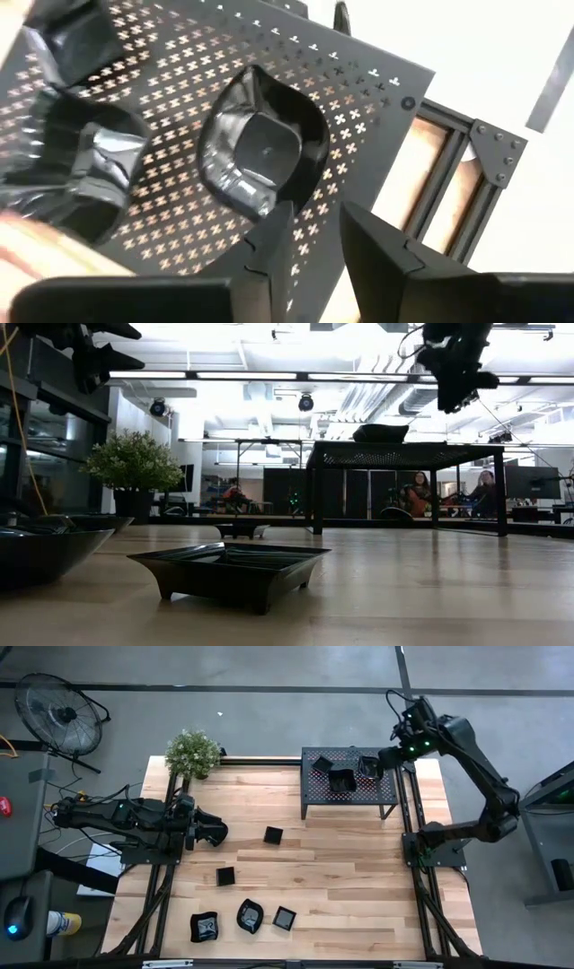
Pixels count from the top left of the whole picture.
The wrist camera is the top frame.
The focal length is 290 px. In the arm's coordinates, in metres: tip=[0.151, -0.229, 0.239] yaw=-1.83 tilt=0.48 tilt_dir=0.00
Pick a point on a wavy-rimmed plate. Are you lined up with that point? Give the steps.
Wavy-rimmed plate: at (261, 152)
Going straight down, the gripper lands at: (326, 201)
Offset right in the image ≈ -0.043 m
Offset up in the image ≈ 0.033 m
Image right, in the arm's axes = (cos(yaw), sin(yaw)) = (cos(-1.83), sin(-1.83)) = (-0.256, -0.967)
Image up, in the arm's axes = (-sin(yaw), cos(yaw)) = (0.967, -0.256)
Move = offset right × image right + offset up × image up = -0.043 × (-0.256, -0.967) + 0.033 × (0.967, -0.256) = (0.043, 0.033) m
New position = tip + move = (0.151, -0.229) + (0.043, 0.033) = (0.194, -0.196) m
Length of the move = √(0.043² + 0.033²) = 0.054 m
Lined up (within 0.02 m)? 0.054 ≥ 0.02, so no
